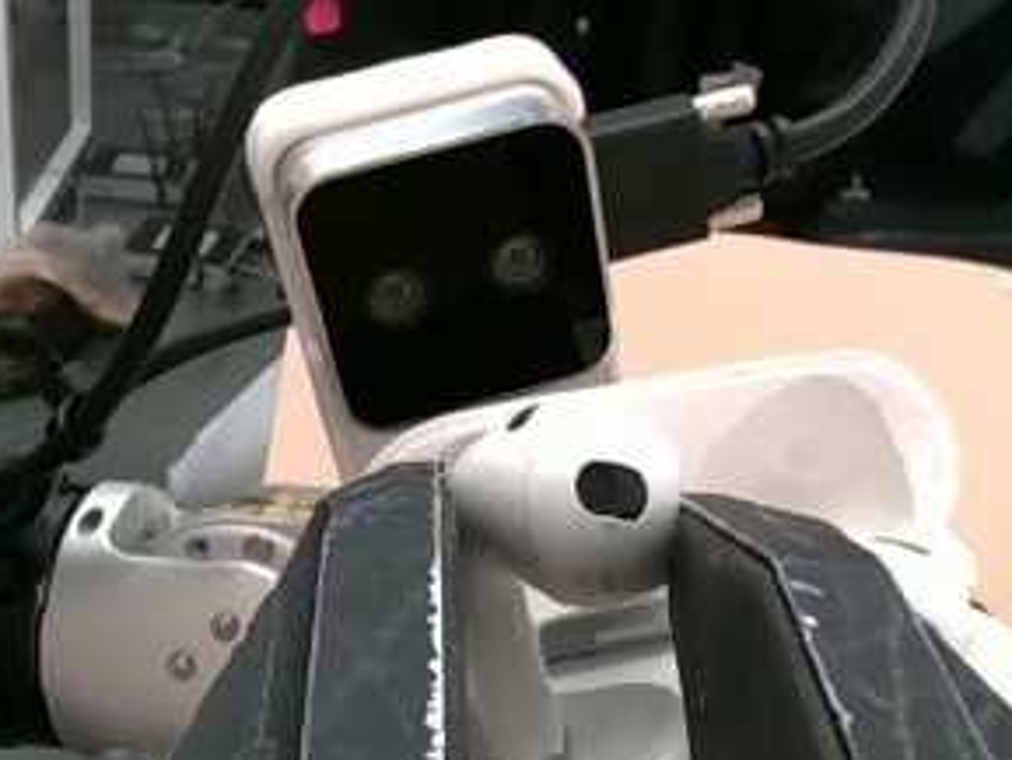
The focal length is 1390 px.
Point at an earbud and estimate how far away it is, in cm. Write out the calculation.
Pixel: (572, 499)
Endpoints: (567, 408), (567, 604)
Apparent span = 604 − 408 = 196 px
True span ≈ 1.4 cm
Depth = focal length × true span ÷ apparent span = 1390 × 1.4 ÷ 196 = 9.9 cm
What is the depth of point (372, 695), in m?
0.068
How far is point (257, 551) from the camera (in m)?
0.275
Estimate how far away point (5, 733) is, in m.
0.292
